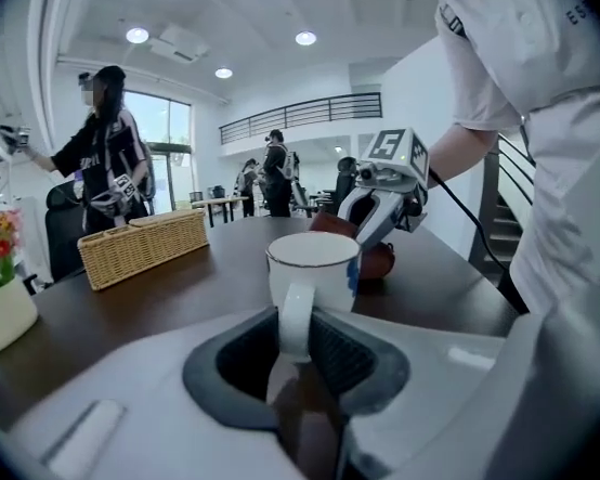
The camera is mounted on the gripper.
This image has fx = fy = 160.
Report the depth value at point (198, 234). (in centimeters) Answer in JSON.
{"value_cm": 39.5}
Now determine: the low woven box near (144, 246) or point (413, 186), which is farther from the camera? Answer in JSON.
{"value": "low woven box near (144, 246)"}
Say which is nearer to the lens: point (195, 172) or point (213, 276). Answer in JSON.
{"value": "point (213, 276)"}
